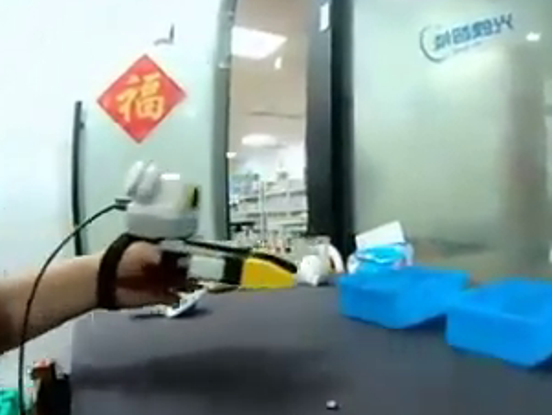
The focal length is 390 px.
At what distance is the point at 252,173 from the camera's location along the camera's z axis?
1.775m

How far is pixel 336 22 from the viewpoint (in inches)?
41.25

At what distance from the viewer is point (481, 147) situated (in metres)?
0.675

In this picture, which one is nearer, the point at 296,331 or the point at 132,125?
the point at 296,331

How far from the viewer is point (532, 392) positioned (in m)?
0.235

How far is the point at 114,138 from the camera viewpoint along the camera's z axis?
1740 mm

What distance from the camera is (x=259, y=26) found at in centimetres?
173.0

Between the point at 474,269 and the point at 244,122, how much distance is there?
1.365 m

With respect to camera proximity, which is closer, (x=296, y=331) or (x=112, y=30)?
(x=296, y=331)

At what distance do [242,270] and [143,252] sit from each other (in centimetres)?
10.6

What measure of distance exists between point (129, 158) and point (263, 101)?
67.9cm

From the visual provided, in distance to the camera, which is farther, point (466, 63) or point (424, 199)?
point (424, 199)

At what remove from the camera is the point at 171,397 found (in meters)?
0.303

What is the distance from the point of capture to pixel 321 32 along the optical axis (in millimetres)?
1077

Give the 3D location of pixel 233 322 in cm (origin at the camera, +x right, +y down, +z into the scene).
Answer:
(-6.4, 15.9, 53.6)

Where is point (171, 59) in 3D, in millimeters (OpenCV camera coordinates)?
(-559, -754, 1834)

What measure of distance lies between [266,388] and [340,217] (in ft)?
2.523

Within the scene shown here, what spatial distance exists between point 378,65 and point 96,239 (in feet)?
4.705

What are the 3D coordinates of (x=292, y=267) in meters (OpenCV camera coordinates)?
(0.016, 0.057, 0.367)

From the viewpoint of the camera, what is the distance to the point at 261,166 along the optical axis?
1.701 metres

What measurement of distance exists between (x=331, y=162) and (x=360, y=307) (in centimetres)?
60.4

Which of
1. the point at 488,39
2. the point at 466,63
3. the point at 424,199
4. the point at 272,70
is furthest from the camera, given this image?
the point at 272,70

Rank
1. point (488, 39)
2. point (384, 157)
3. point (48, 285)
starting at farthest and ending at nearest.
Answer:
1. point (384, 157)
2. point (488, 39)
3. point (48, 285)
